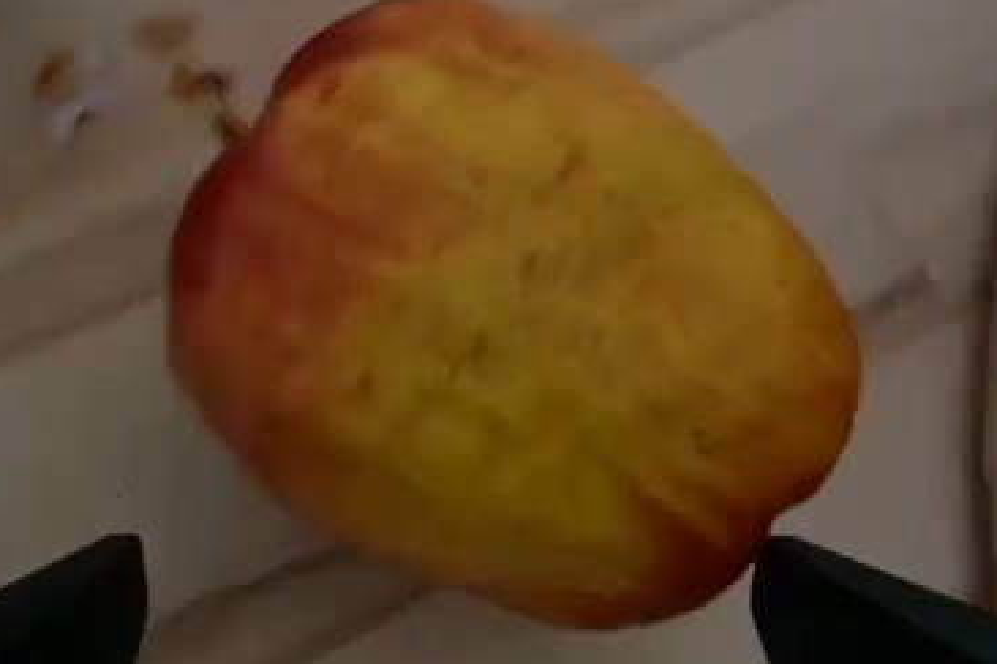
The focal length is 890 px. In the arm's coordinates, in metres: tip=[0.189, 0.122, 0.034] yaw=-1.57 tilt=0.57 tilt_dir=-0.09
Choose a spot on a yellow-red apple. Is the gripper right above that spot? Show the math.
Yellow-red apple: pixel (513, 317)
Where the gripper would land: (466, 583)
Error right in the image ≈ 0.002 m
Error up in the image ≈ 0.027 m
Image right, in the arm's axes = (cos(yaw), sin(yaw)) = (cos(-1.57), sin(-1.57)) = (0.001, -1.000)
Image up, in the arm's axes = (-sin(yaw), cos(yaw)) = (1.000, 0.001)
Move = error right · image right + error up · image up = 0.002 · (0.001, -1.000) + 0.027 · (1.000, 0.001) = (0.027, -0.002) m
Goal = tip + move = (0.189, 0.122) + (0.027, -0.002) = (0.216, 0.120) m
Length of the move = √(0.027² + (-0.002)²) = 0.027 m
Lined up (within 0.02 m)? 0.027 ≥ 0.02, so no
